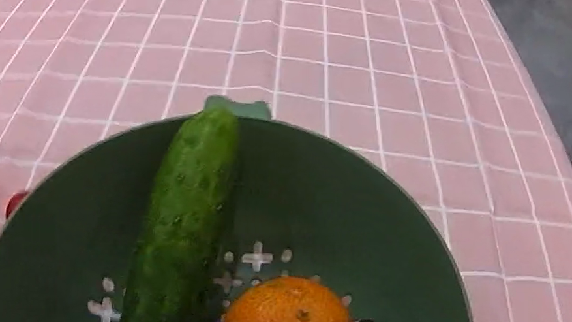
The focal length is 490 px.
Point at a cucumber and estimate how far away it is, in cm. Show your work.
Location: (185, 232)
Edge pixels: (143, 222), (220, 241)
Span in pixels = √((220 − 143)² + (241 − 222)²) = 79 px
Actual span ≈ 3.3 cm
Depth = focal length × actual span / span in pixels = 490 × 3.3 / 79 = 20.5 cm
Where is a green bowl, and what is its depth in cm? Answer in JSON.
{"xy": [49, 245], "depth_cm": 19.9}
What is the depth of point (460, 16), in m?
0.468
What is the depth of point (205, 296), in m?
0.205
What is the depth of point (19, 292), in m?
0.182
